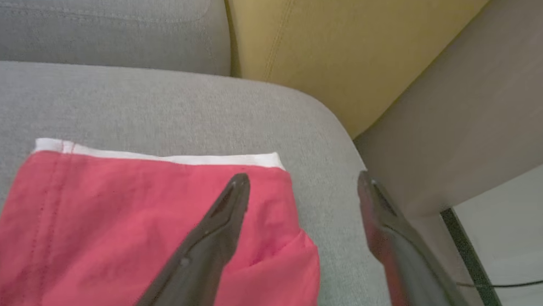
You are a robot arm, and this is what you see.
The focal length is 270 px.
**Question:** Depth check: is the grey cushion @ 140,99 in front of the folded red garment @ 112,224 from the camera's point of view? Yes or no?
**Answer:** No.

**Question:** the point at 468,128 further than 20 centimetres from cam
Yes or no?
**Answer:** Yes.

**Question:** Between the grey cushion @ 140,99 and the folded red garment @ 112,224, how far is it? In centimeters, please. Just the number.
**Answer:** 13.5

**Question:** Tell me: the point at 0,149 or the point at 293,32, which is nearer the camera?
**Answer:** point at 0,149

**Question:** What's the length of the vector from the point at 392,246 to the point at 0,149? In centimeters, please. Just the number.
**Answer:** 23.6

**Question:** Camera distance of the point at 392,246? In centimeters, please. Just the number.
**Answer:** 7.0

**Question:** What distance separates the point at 333,120 from the camera? In centimeters, please. Just the number.
**Answer:** 31.3

